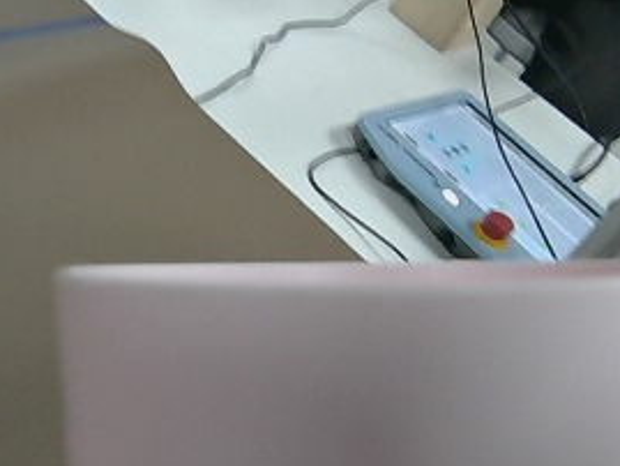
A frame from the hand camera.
> The surface at column 206, row 1 closer than 50 centimetres to the lens? True or false?
false
> The surface at column 545, row 88 closer than 60 centimetres to the lens? True or false?
false
> The surface at column 319, row 88 closer than 200 centimetres to the lens? True or false?
true
> The surface at column 434, row 351 closer than 5 centimetres to the lens? True or false?
false
